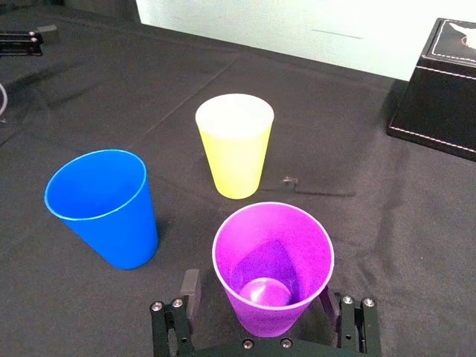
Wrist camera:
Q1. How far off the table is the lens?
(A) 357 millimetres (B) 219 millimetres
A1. (B)

